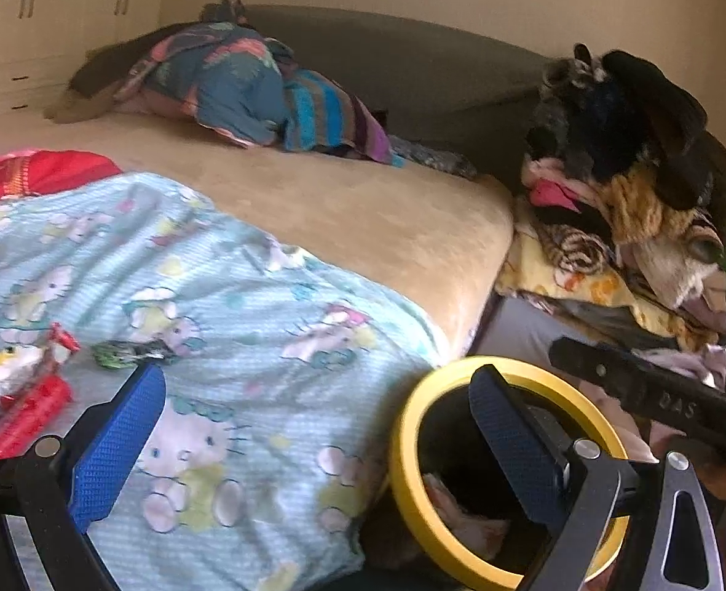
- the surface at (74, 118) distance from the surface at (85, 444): 65 in
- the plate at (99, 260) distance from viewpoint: No plate visible
